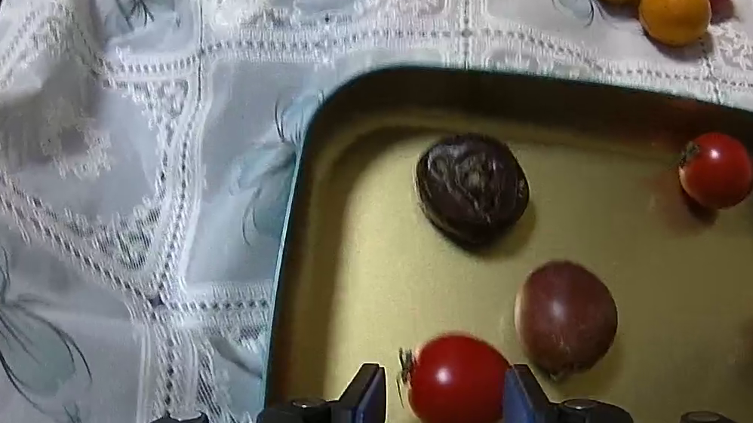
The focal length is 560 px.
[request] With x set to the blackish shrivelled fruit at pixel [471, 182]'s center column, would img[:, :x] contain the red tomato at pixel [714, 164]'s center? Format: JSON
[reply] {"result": "no"}
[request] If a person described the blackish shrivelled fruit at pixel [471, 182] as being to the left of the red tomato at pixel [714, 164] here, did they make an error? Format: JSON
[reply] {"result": "no"}
